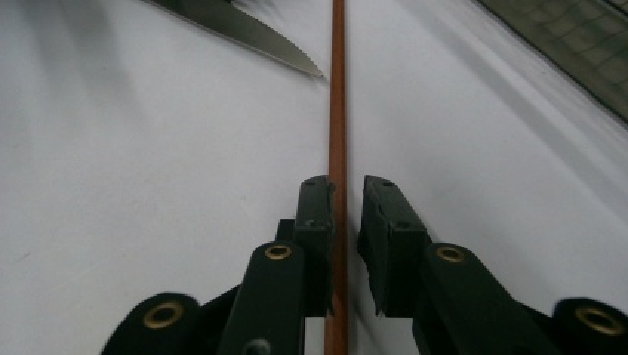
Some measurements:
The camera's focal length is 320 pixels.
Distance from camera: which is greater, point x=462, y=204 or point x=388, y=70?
point x=388, y=70
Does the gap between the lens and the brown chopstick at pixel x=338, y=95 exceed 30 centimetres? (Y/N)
N
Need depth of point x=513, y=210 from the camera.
11.7 centimetres
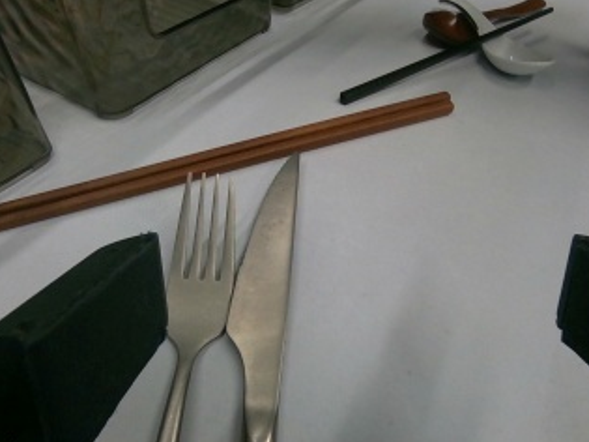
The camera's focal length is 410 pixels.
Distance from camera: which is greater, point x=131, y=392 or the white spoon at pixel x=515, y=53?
the white spoon at pixel x=515, y=53
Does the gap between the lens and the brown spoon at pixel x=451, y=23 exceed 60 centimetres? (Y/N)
N
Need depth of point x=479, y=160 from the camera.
22.1 centimetres
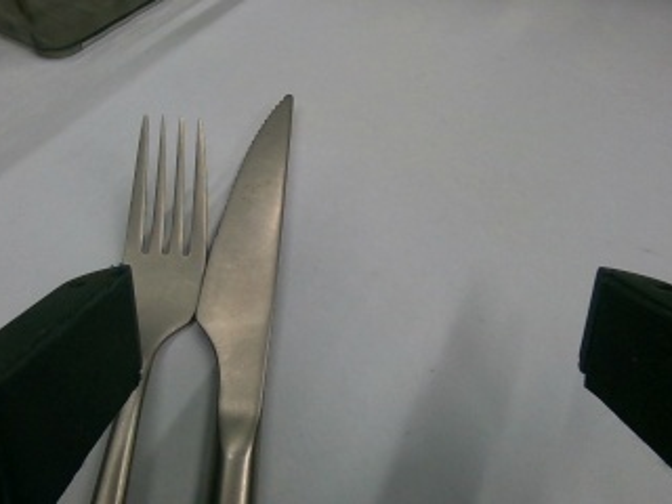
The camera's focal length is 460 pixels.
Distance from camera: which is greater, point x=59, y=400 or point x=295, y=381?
point x=295, y=381
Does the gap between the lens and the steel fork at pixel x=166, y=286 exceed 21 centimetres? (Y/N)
N
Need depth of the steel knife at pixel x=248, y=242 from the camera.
13.9 centimetres
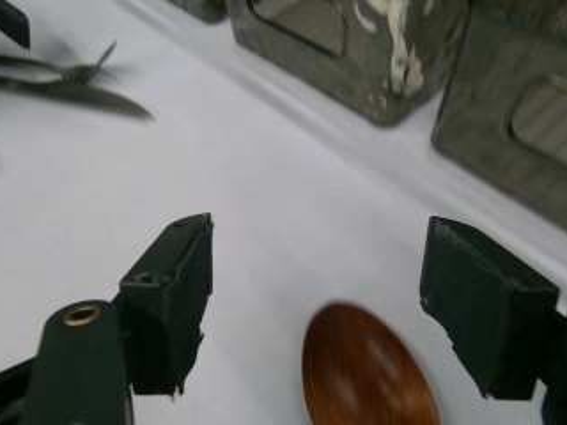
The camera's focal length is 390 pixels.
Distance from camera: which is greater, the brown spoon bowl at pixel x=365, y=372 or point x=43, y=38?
point x=43, y=38
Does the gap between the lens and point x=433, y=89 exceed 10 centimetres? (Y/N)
Y
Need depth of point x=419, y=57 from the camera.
19.0 centimetres
